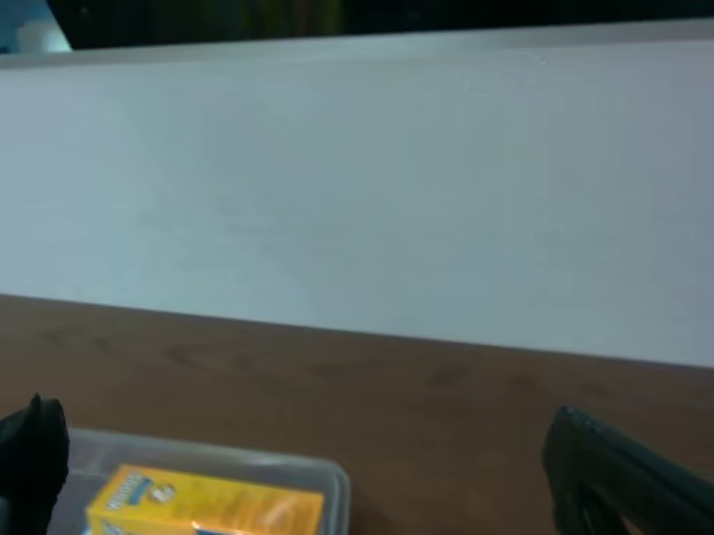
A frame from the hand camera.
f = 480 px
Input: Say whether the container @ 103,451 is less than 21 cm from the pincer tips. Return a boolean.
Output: False
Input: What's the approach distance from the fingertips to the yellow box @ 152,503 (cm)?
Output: The forward offset of the yellow box @ 152,503 from the gripper's fingertips along the gripper's axis is 13.3 cm.
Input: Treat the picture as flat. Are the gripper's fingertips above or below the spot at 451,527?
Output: In the picture, the gripper's fingertips are above the spot at 451,527.
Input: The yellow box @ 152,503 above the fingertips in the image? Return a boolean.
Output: False.
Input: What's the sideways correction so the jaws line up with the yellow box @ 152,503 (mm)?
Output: In the left-right direction, the yellow box @ 152,503 is displaced from the claw by 94 mm to the left.
